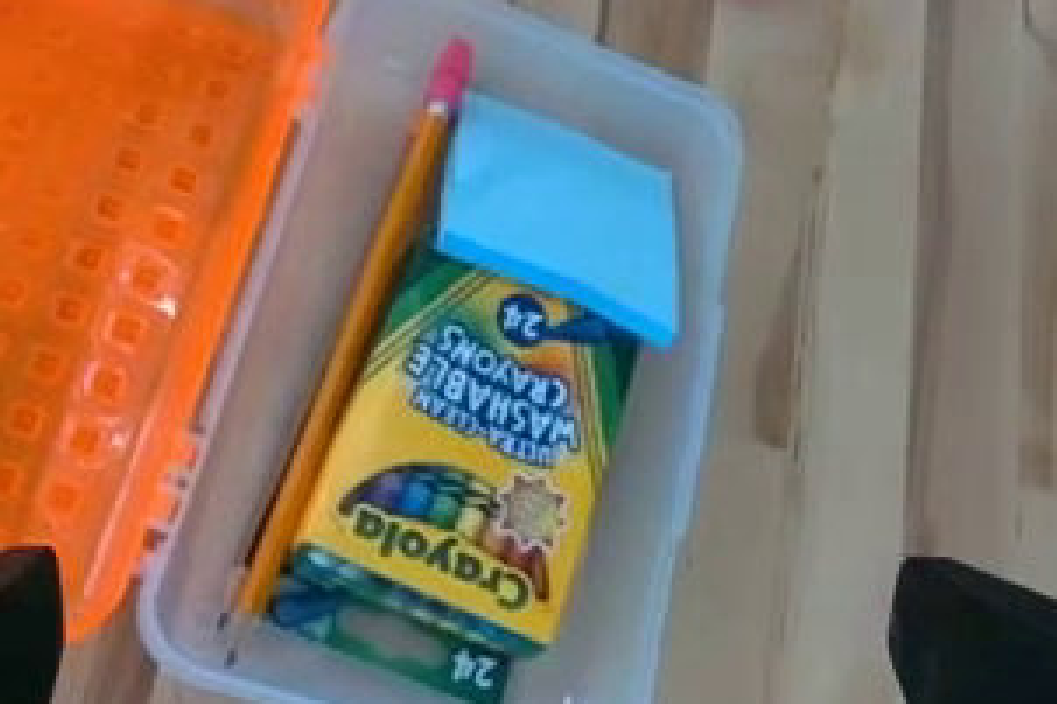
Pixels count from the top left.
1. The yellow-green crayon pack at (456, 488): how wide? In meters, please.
Around 0.074 m.
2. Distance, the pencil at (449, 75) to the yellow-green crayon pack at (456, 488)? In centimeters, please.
Around 14.1 cm.
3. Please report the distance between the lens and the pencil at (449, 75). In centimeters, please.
Around 36.1 cm.
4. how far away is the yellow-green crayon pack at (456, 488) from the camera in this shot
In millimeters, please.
Around 302 mm.
